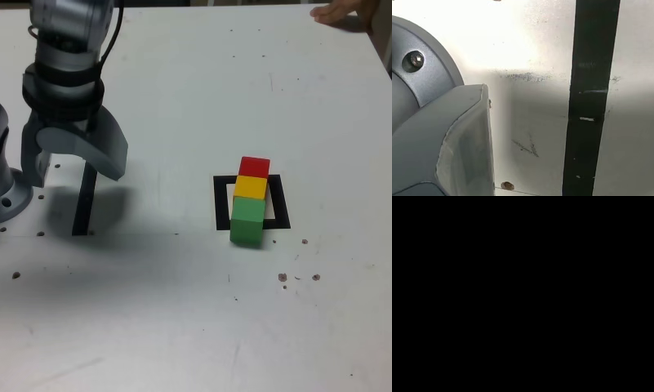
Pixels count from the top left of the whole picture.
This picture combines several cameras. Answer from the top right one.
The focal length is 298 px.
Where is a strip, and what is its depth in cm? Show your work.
Location: (589, 84)
Endpoints: (571, 79), (608, 84)
Span in the image = √((608 - 571)² + (84 - 79)²) = 37 px
True span ≈ 2.0 cm
Depth = focal length × true span / span in the image = 298 × 2.0 / 37 = 16.1 cm
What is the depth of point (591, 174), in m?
0.191
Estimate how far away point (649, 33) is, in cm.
14.0
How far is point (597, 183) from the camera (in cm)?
19.3
